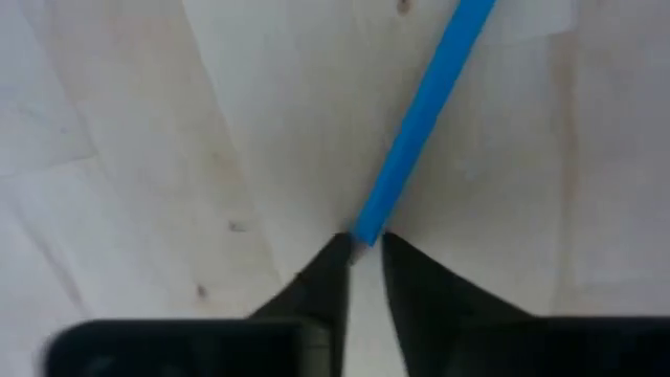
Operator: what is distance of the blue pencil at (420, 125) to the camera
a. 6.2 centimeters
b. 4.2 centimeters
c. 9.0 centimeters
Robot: c
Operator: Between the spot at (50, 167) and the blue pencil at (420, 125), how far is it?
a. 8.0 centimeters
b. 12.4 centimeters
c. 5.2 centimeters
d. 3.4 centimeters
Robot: b
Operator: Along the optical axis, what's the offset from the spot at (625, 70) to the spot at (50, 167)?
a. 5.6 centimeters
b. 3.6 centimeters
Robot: b
